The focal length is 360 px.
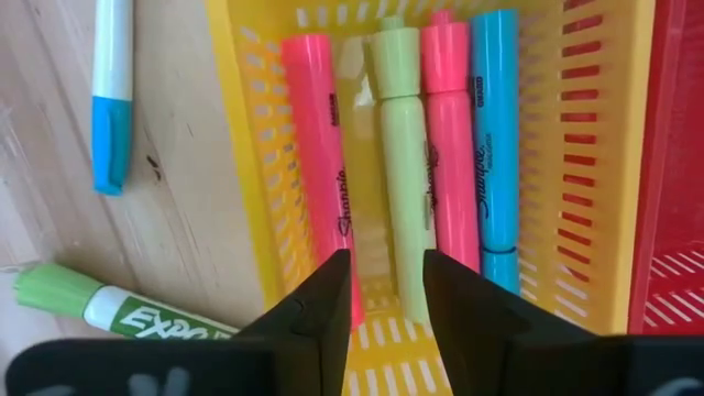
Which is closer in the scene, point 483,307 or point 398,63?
point 483,307

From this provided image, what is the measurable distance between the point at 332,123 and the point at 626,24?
0.092 metres

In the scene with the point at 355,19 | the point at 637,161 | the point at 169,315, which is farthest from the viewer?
the point at 169,315

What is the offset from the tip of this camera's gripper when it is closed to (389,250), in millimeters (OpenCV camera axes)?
(6, 4, 51)

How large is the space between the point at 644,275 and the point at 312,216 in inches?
4.55

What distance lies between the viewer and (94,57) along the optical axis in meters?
0.134

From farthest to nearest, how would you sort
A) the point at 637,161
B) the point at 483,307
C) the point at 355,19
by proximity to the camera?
the point at 355,19 > the point at 637,161 > the point at 483,307

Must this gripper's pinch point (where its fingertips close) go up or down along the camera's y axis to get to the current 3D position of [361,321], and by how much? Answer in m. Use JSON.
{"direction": "down", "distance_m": 0.034}

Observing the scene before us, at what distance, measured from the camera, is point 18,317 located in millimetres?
154

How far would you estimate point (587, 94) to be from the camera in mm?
114

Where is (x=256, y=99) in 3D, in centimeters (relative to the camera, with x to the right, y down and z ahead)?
(-2.7, -2.8, 10.0)

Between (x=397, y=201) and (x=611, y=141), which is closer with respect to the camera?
(x=611, y=141)

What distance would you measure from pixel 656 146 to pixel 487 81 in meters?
0.055

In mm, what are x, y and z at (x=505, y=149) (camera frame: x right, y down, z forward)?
(58, -20, 136)

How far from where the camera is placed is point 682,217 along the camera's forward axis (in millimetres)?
172

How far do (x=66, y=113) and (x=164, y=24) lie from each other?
52 millimetres

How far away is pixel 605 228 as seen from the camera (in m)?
0.116

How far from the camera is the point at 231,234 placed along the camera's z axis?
15.6 cm

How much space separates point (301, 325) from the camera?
0.205 feet

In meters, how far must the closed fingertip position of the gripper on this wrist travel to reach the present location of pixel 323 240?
0.038

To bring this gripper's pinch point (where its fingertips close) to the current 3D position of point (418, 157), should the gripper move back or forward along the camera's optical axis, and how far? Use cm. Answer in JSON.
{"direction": "forward", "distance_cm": 2.5}

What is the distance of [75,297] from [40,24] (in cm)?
10.4

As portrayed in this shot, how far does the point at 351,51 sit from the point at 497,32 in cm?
5.3

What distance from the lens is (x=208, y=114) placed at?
0.143 meters

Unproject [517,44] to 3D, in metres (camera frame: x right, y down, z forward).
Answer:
(0.059, -0.056, 0.127)

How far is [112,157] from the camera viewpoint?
13.3cm
